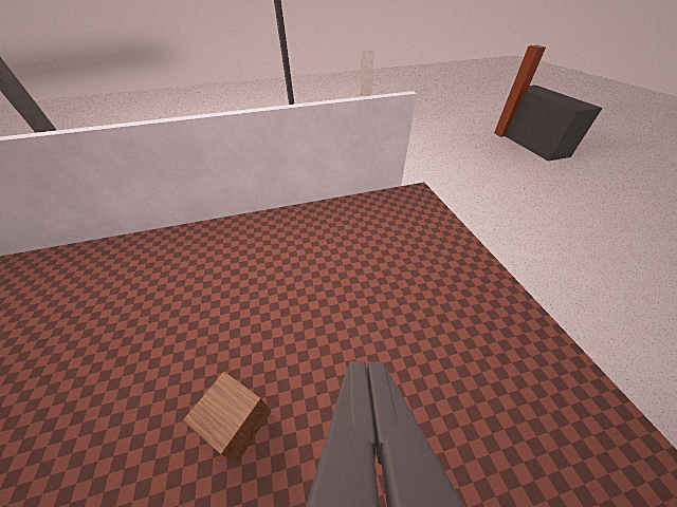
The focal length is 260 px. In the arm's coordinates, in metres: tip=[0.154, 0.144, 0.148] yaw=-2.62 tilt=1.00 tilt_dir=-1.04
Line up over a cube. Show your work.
Cube: at (227, 416)
Spot straight below the gripper: (354, 450)
Offset right in the image ~ -0.121 m
Offset up in the image ~ 0.019 m
Image right, in the arm's axes = (cos(yaw), sin(yaw)) = (cos(-2.62), sin(-2.62)) = (-0.867, -0.498)
Image up, in the arm's axes = (-sin(yaw), cos(yaw)) = (0.498, -0.867)
Move = offset right * image right + offset up * image up = -0.121 * (-0.867, -0.498) + 0.019 * (0.498, -0.867) = (0.114, 0.044) m
Goal = tip + move = (0.154, 0.144) + (0.114, 0.044) = (0.268, 0.188) m
Distance to move = sqrt(0.114**2 + 0.044**2) = 0.122 m
Lined up before the move (within 0.02 m)? 0.122 >= 0.02, so no
